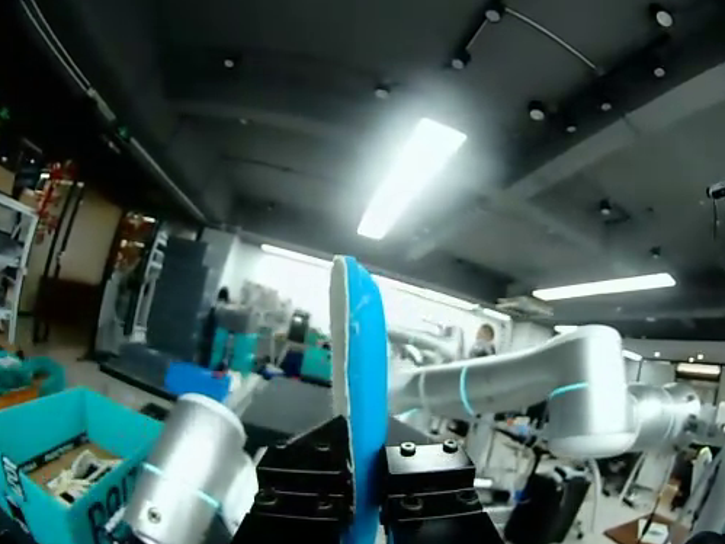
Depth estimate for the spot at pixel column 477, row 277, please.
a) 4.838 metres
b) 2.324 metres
a) 4.838 metres
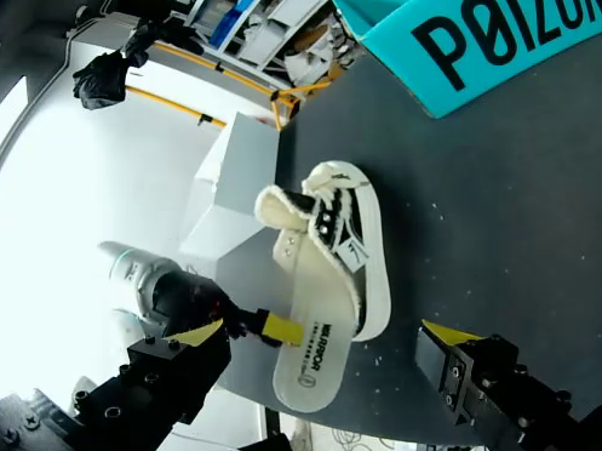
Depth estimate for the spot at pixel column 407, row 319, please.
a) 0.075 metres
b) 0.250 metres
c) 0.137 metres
b) 0.250 metres
